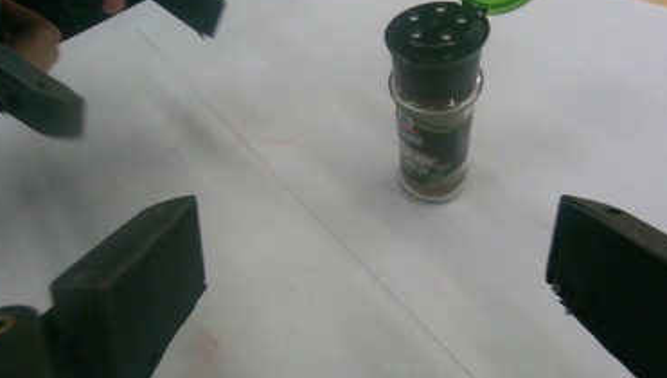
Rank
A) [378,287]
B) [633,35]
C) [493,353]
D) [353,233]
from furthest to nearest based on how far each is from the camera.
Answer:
[633,35] → [353,233] → [378,287] → [493,353]

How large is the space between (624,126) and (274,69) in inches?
10.02

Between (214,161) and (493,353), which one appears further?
(214,161)

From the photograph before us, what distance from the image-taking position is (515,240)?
0.680ft

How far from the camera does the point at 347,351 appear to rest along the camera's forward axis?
0.628 ft

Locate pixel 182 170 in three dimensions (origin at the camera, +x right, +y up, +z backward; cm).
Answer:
(-10.9, 1.4, -28.3)

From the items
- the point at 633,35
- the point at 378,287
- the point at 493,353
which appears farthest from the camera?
the point at 633,35

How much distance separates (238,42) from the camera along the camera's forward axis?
0.36 m

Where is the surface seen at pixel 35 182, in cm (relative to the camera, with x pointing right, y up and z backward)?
(-23.1, 0.5, -30.4)

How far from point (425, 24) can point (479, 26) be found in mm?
21

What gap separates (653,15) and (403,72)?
251mm

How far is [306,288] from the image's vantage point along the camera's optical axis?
0.703 feet

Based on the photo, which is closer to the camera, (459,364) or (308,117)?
(459,364)

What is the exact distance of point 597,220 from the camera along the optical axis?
78 millimetres

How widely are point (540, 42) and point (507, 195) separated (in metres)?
0.14

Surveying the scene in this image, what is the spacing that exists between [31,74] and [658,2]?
42.9cm

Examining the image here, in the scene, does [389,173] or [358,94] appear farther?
[358,94]

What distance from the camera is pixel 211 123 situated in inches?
12.03

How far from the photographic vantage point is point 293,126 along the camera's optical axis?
287 millimetres

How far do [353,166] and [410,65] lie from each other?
0.11 m

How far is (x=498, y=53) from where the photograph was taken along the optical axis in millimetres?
290

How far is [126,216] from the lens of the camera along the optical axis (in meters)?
0.27

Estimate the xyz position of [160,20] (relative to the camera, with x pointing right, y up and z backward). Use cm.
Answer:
(-17.9, 17.5, -40.8)
